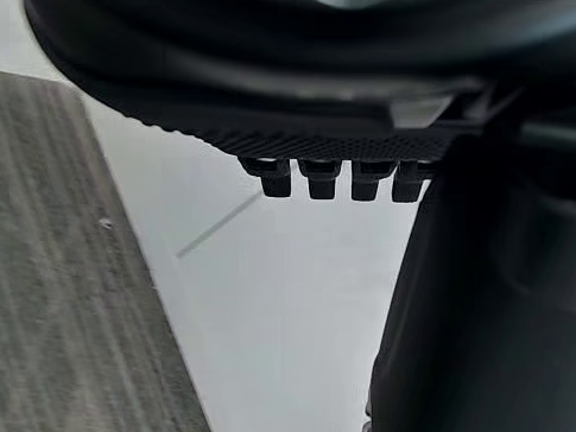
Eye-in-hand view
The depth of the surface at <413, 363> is 56 millimetres.
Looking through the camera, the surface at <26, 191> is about 656 millimetres away.
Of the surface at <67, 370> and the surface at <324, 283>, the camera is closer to the surface at <324, 283>.
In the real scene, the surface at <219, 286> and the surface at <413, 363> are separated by 538 millimetres, point to point.
